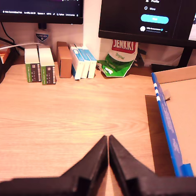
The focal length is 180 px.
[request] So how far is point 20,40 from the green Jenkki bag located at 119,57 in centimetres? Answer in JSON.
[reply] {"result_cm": 30.6}
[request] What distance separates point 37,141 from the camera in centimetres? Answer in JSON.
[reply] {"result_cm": 30.2}
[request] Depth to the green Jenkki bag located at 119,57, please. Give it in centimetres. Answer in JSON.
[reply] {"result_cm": 57.7}
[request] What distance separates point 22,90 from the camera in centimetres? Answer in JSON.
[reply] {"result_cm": 43.0}
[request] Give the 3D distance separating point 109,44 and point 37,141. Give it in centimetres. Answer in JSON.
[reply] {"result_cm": 40.5}
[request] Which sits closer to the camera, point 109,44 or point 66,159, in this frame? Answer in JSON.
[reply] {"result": "point 66,159"}
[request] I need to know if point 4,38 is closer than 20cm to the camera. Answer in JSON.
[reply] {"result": false}
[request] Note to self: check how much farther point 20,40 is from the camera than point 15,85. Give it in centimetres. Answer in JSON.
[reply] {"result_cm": 13.1}
